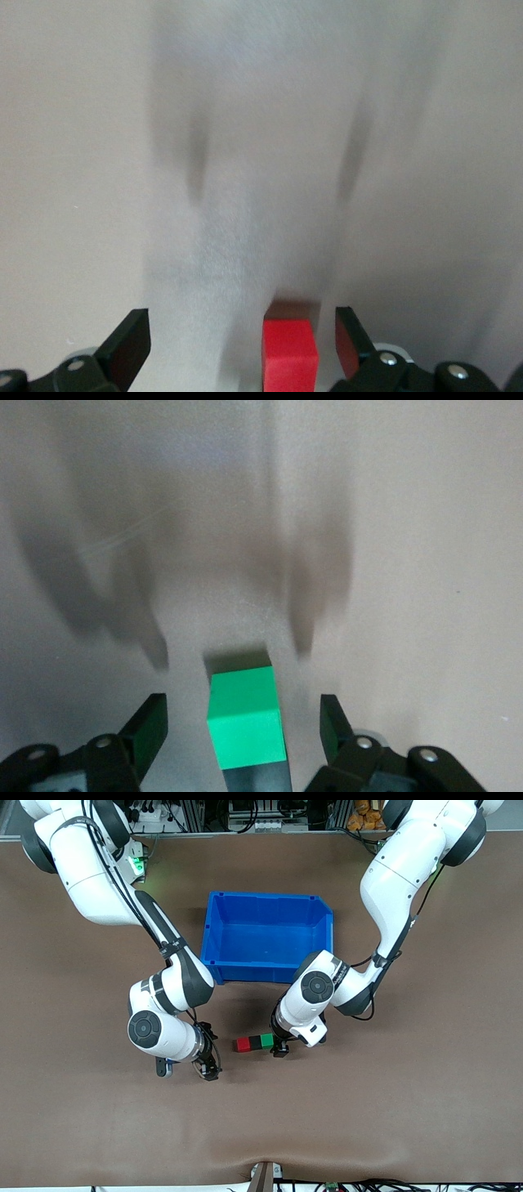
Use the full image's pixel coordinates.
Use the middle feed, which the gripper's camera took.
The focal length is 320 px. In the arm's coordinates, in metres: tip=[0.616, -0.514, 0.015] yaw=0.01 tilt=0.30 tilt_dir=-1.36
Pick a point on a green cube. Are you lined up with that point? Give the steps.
Green cube: at (244, 717)
Spot straight below the gripper: (243, 719)
Error right in the image ≈ 0.001 m
Error up in the image ≈ 0.018 m
Image right, in the arm's axes = (cos(yaw), sin(yaw)) = (cos(0.01), sin(0.01)) = (1.000, 0.010)
Image up, in the arm's axes = (-sin(yaw), cos(yaw)) = (-0.010, 1.000)
Move = error right × image right + error up × image up = 0.001 × (1.000, 0.010) + 0.018 × (-0.010, 1.000) = (0.001, 0.018) m
Goal = tip + move = (0.616, -0.514) + (0.001, 0.018) = (0.617, -0.496) m
Distance to move = √(0.001² + 0.018²) = 0.018 m
Lined up (within 0.02 m)? 0.018 < 0.02, so yes
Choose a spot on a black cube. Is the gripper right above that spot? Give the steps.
Black cube: at (257, 780)
Spot straight below the gripper: (243, 719)
Error right in the image ≈ 0.006 m
Error up in the image ≈ -0.021 m
Image right, in the arm's axes = (cos(yaw), sin(yaw)) = (cos(0.01), sin(0.01)) = (1.000, 0.010)
Image up, in the arm's axes = (-sin(yaw), cos(yaw)) = (-0.010, 1.000)
Move = error right × image right + error up × image up = 0.006 × (1.000, 0.010) + (-0.021) × (-0.010, 1.000) = (0.006, -0.021) m
Goal = tip + move = (0.616, -0.514) + (0.006, -0.021) = (0.622, -0.535) m
Distance to move = √(0.006² + (-0.021)²) = 0.022 m
Lined up (within 0.02 m)? 0.022 ≥ 0.02, so no
